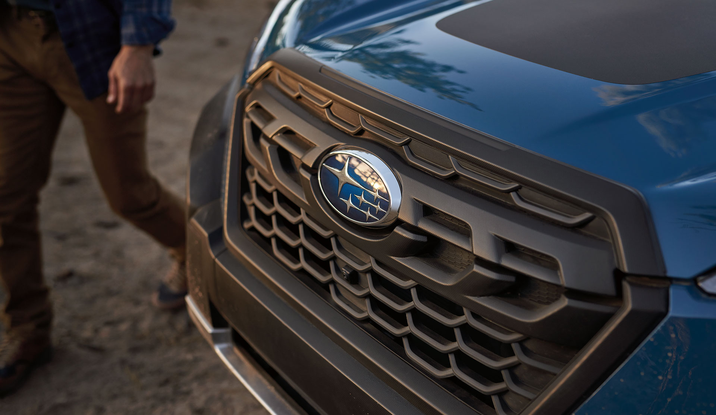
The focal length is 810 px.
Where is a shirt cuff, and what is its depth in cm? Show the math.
Pixel: (145, 28)
Edge pixels: (122, 31), (174, 25)
Size in the image = √((174 − 122)² + (31 − 25)²) = 52 px
Real size ≈ 11.2 cm
Distance = focal length × real size ÷ size in the image = 810 × 11.2 ÷ 52 = 174.5 cm
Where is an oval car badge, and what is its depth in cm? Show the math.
Pixel: (360, 186)
Edge pixels: (323, 157), (396, 217)
Size in the image = √((396 − 323)² + (217 − 157)²) = 94 px
Real size ≈ 13.8 cm
Distance = focal length × real size ÷ size in the image = 810 × 13.8 ÷ 94 = 118.9 cm
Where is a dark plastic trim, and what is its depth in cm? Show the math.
Pixel: (501, 160)
Edge pixels: (274, 54), (655, 238)
Size in the image = √((655 − 274)² + (238 − 54)²) = 423 px
Real size ≈ 55.3 cm
Distance = focal length × real size ÷ size in the image = 810 × 55.3 ÷ 423 = 105.9 cm
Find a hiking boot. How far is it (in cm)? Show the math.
Pixel: (172, 288)
Edge pixels: (162, 309), (183, 262)
Size in the image = √((183 − 162)² + (309 − 262)²) = 51 px
Real size ≈ 13.6 cm
Distance = focal length × real size ÷ size in the image = 810 × 13.6 ÷ 51 = 216.0 cm
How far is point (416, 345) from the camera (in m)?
1.22
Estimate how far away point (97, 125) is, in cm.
181.3
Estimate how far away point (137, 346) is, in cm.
202.4
